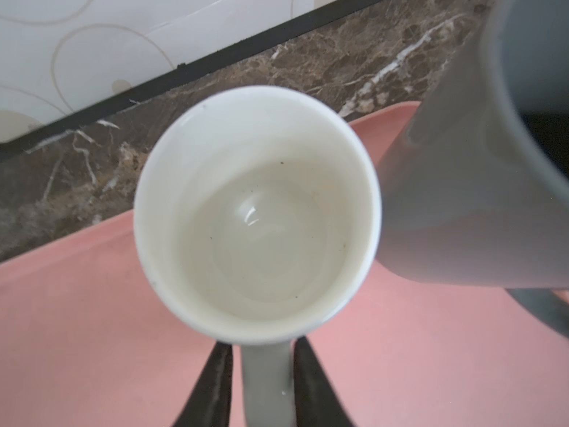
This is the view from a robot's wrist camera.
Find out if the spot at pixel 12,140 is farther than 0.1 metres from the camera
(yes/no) yes
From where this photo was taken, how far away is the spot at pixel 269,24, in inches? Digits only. 8.9
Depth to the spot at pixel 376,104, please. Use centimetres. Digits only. 18.8
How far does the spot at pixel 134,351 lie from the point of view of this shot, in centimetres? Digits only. 14.7
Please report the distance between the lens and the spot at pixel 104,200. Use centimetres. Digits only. 17.3
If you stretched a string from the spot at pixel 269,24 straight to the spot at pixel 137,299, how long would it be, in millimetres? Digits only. 245
